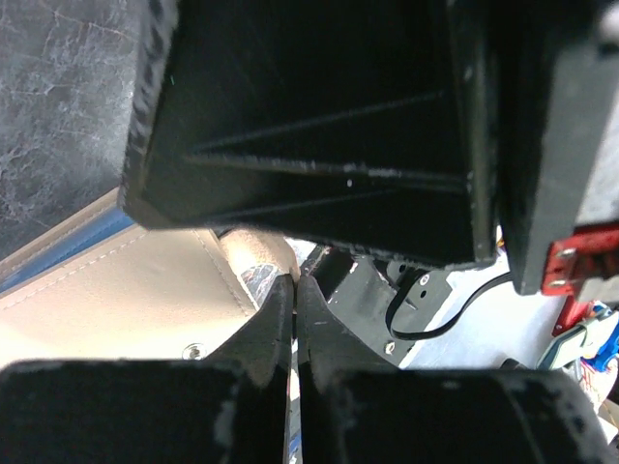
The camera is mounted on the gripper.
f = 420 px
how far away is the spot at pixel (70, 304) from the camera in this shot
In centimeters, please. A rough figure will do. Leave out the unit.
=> 13
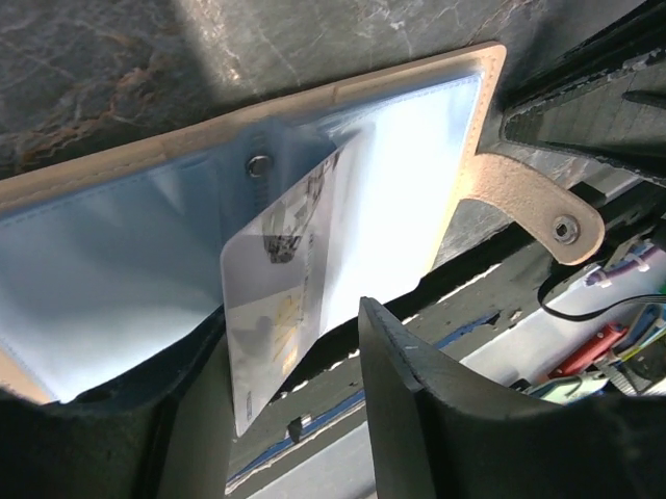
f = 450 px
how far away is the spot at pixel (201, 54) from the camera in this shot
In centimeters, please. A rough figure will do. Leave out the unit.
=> 9
